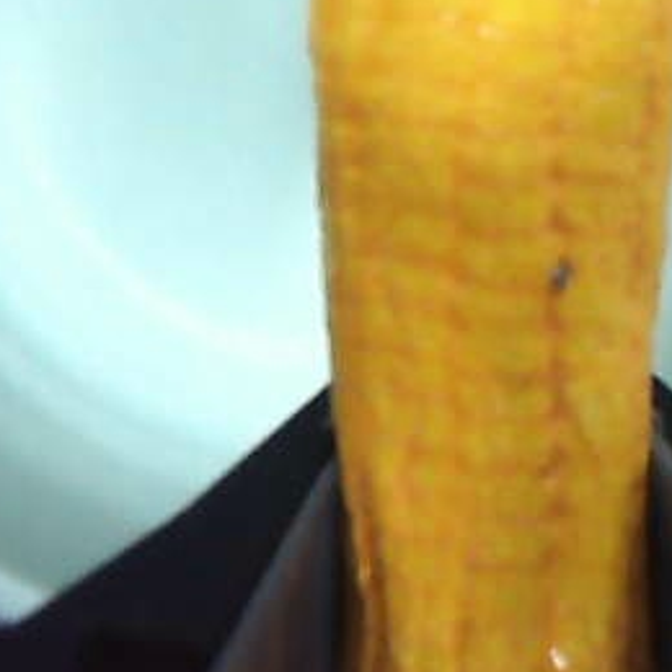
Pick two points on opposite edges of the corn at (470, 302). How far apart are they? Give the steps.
Actual span ≈ 2.8 cm
Opposite edges: (330, 303), (658, 302)
Span in pixels = √((658 - 330)² + (303 - 302)²) = 328 px
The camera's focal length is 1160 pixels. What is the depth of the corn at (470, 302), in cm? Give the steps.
Distance from the camera = focal length × actual span / span in pixels = 1160 × 2.8 / 328 = 9.9 cm
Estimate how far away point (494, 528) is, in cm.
9.4
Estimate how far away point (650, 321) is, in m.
0.103
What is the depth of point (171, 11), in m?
0.200
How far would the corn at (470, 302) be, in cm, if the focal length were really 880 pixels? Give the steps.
Distance from the camera = focal length × actual span / span in pixels = 880 × 2.8 / 328 = 7.5 cm
